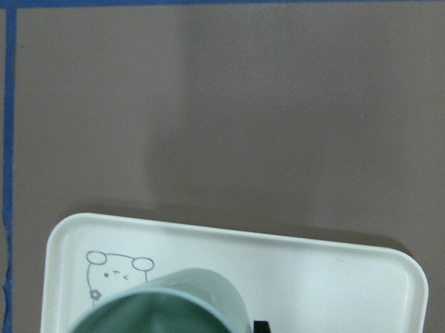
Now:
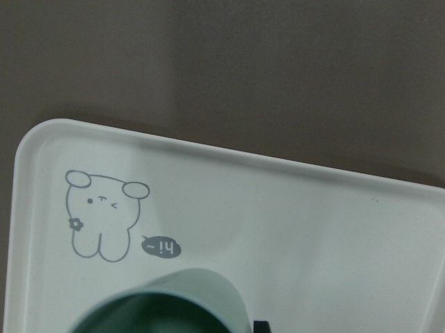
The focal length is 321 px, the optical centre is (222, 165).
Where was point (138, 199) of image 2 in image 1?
[145, 271]
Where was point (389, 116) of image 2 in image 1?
[342, 191]
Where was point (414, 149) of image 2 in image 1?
[367, 217]
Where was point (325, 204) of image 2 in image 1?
[298, 267]
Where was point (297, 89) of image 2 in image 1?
[265, 175]
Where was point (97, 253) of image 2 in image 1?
hidden
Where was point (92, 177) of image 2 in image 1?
[107, 256]
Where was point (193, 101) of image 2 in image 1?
[184, 190]
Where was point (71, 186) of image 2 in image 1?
[90, 263]
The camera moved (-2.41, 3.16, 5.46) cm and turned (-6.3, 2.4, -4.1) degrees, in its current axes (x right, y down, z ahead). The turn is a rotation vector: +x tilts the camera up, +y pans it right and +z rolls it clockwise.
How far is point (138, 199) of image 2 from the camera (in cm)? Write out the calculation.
Same point in image 1: (145, 271)
Lens distortion: small
With the camera's turn undone = (145, 271) rotated by (6.3, -2.4, 4.1) degrees = (127, 228)
Disparity in y = 228 − 199 = 29 px
Pixels from centre = 228 − 165 = 63 px
Depth = (focal length × move down − pixels from centre × move ahead) / disparity = (321 × 3.16 − 63 × 5.46) / 29 = (1014.36 − 343.98) / 29 = 670.38 / 29 = 23.1 cm
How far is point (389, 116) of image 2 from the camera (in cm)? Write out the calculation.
Same point in image 1: (342, 191)
Lens distortion: small
With the camera's turn undone = (342, 191) rotated by (6.3, -2.4, 4.1) degrees = (326, 163)
Disparity in x = 326 − 389 = -63 px
Pixels from centre = 326 − 222 = 104 px
Depth = (focal length × move right − pixels from centre × move ahead) / disparity = (321 × (-2.41) − 104 × 5.46) / (-63) = (-773.61 − 567.84) / (-63) = -1341.45 / (-63) = 21.3 cm
